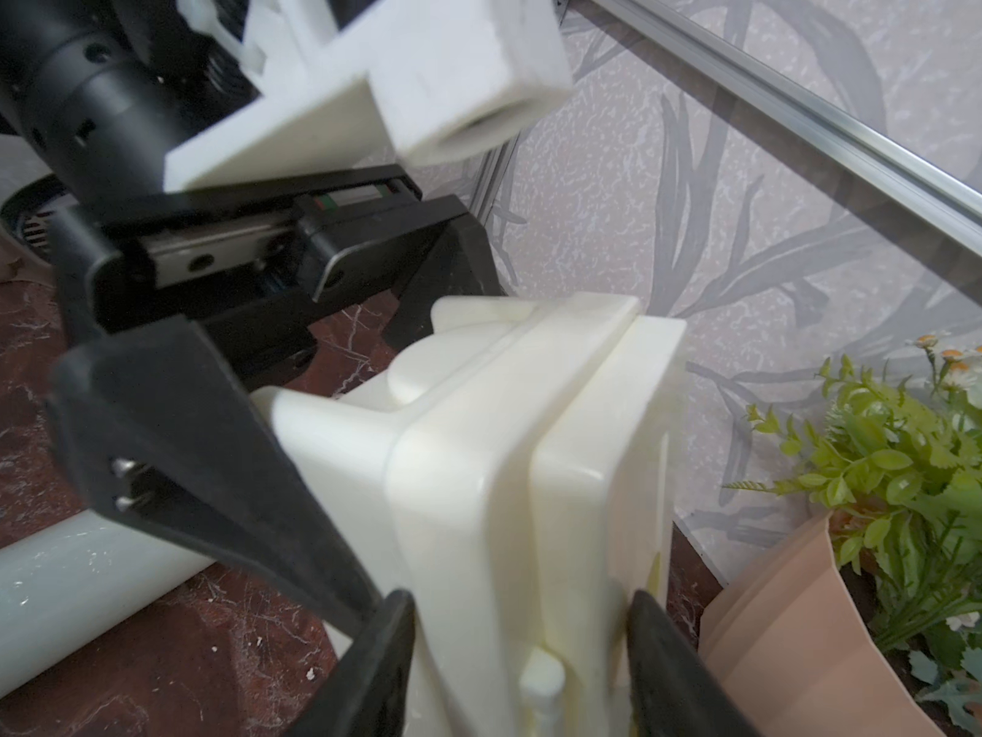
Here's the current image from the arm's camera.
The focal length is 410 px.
Which way must you shift to be aligned with the plant pot @ (792, 656): left or right? Right
Up or down in my own frame, to aim at the plant pot @ (792, 656)? Down
find the forward offset of the plant pot @ (792, 656) from the fingertips along the tool axis 13.1 centimetres
